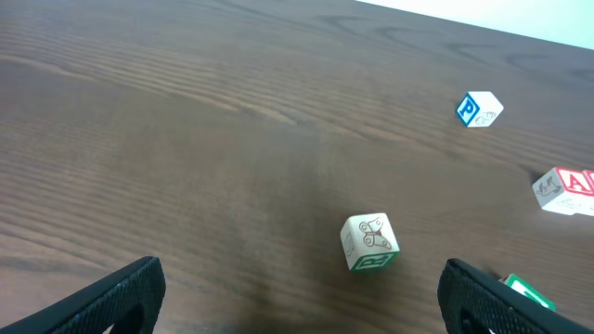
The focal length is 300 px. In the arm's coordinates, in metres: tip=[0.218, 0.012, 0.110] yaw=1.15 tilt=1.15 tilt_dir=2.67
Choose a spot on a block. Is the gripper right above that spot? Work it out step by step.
Block: at (369, 245)
Where the gripper would land: below the image
Gap right in the image ≈ 0.061 m
Gap up in the image ≈ 0.056 m
Image right, in the arm's axes = (cos(yaw), sin(yaw)) = (cos(1.15), sin(1.15)) = (0.408, 0.913)
Image up, in the arm's axes = (-sin(yaw), cos(yaw)) = (-0.913, 0.408)
Move = gap right * image right + gap up * image up = 0.061 * (0.408, 0.913) + 0.056 * (-0.913, 0.408) = (-0.026, 0.079) m
Goal = tip + move = (0.218, 0.012) + (-0.026, 0.079) = (0.192, 0.091) m
Distance to move = sqrt((-0.026)^2 + 0.079^2) = 0.083 m
Lined up (within 0.02 m)? 0.083 >= 0.02, so no
